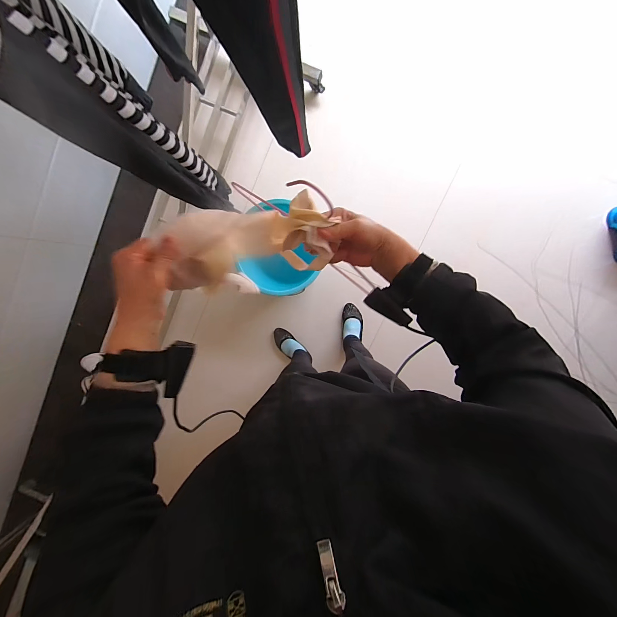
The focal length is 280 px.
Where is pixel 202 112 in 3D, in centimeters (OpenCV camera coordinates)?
(-45.1, -83.6, 118.4)

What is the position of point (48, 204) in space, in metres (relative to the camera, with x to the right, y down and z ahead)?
(-1.117, -0.448, 1.196)

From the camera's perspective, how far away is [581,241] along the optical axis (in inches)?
53.13

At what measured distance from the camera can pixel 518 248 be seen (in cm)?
167.6

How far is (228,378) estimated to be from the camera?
144.6 cm

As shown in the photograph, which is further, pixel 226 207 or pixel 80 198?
pixel 80 198

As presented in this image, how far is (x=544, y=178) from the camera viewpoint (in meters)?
1.453

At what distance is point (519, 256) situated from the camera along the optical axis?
66.38 inches

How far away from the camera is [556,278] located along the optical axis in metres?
1.508

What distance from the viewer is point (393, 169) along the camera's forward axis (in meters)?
1.320

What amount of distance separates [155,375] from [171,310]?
999 millimetres

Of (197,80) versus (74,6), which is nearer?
(197,80)

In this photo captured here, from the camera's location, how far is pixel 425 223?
4.265 ft

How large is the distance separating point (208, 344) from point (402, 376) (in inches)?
39.12

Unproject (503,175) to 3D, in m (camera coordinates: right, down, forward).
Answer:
(1.143, -0.782, 1.630)

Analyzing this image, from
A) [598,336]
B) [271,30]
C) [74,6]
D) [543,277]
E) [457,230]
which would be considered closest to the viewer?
[271,30]

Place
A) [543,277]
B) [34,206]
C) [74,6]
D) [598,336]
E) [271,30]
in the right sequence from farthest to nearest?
[543,277]
[598,336]
[34,206]
[74,6]
[271,30]

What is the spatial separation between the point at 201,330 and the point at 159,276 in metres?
1.139

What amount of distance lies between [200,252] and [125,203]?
4.333 ft

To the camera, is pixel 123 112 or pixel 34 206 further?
pixel 34 206

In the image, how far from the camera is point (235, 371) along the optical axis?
143.7cm

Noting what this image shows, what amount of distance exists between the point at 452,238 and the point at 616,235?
909 mm

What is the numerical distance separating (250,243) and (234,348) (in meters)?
1.104
